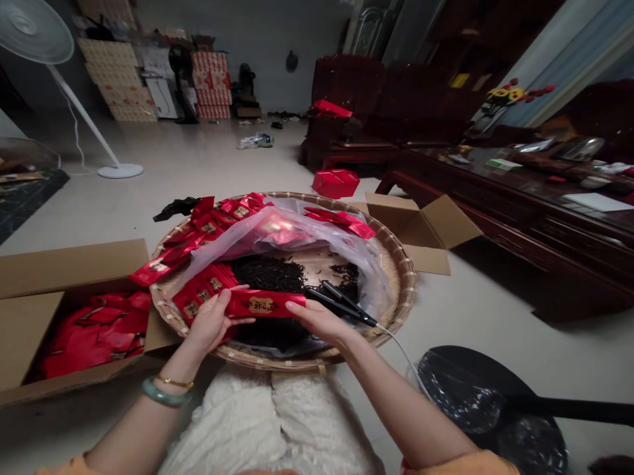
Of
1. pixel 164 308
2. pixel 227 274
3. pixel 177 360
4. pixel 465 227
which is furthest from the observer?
pixel 465 227

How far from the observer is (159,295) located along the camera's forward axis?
412mm

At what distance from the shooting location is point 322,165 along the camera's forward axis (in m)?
1.900

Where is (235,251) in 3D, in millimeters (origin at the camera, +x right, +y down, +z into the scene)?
(-201, 46, 480)

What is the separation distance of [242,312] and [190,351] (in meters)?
0.102

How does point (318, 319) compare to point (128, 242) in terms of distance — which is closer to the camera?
point (318, 319)

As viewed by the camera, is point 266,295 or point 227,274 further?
point 227,274

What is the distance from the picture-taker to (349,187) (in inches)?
68.07

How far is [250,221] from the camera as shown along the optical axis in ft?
1.320

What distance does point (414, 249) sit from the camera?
872 millimetres

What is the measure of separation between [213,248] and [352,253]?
0.317 m

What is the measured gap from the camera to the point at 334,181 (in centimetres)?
161.9

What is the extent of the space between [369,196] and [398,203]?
0.165 m

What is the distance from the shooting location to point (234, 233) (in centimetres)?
41.1

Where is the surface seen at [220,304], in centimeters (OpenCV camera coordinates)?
(-15.8, 14.6, 31.7)

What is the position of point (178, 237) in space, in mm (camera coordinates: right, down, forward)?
(-390, 0, 525)

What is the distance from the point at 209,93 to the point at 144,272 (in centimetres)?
483.3

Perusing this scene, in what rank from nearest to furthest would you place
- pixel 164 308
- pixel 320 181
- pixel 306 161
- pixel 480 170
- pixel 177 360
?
pixel 177 360 < pixel 164 308 < pixel 320 181 < pixel 306 161 < pixel 480 170

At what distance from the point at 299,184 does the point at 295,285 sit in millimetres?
1490

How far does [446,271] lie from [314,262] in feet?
1.906

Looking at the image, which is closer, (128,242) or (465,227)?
(128,242)

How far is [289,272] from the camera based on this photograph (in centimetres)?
51.6

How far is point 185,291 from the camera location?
444 millimetres
